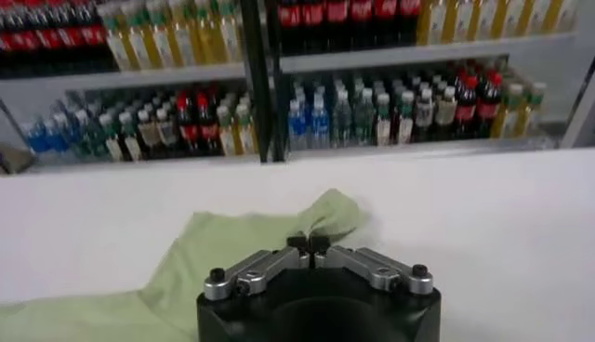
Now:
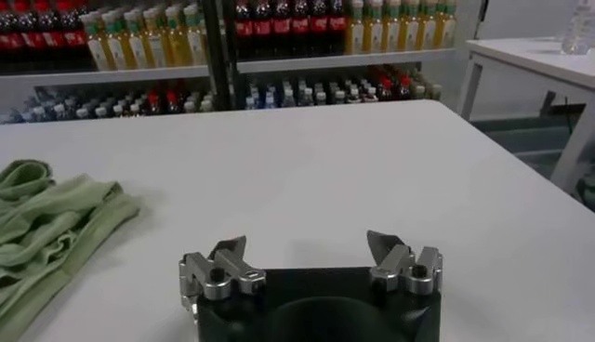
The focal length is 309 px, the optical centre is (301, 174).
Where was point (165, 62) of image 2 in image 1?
[195, 60]
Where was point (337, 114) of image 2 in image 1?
[470, 179]
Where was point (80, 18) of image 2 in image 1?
[98, 10]
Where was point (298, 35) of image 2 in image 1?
[359, 23]
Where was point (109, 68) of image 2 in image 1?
[132, 68]
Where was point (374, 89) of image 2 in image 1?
[452, 90]
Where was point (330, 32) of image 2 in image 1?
[400, 17]
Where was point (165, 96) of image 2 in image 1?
[196, 99]
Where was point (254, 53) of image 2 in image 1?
[301, 47]
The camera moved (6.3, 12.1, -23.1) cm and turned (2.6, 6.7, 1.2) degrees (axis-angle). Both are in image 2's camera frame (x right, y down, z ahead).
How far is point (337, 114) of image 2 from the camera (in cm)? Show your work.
Same point in image 1: (470, 179)
Lens distortion: small
With the camera's turn undone = (470, 179) rotated by (-2.6, -6.7, -1.2) degrees = (426, 189)
Disparity in x = 426 - 337 = 89 px
Pixels from centre = 426 - 301 = 125 px
Depth = (focal length * move right - pixels from centre * move ahead) / disparity = (309 * 6.3 - 125 * (-23.1)) / 89 = (1946.7 - (-2887.5)) / 89 = 4834.2 / 89 = 54.3 cm
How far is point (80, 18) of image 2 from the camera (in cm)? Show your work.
Same point in image 1: (98, 10)
Lens distortion: small
With the camera's turn undone = (98, 10) rotated by (-2.6, -6.7, -1.2) degrees = (44, 19)
Disparity in x = 44 - 80 = -36 px
Pixels from centre = 44 - 301 = -257 px
Depth = (focal length * move right - pixels from centre * move ahead) / disparity = (309 * 6.3 - (-257) * (-23.1)) / (-36) = (1946.7 - 5936.7) / (-36) = -3990 / (-36) = 110.8 cm
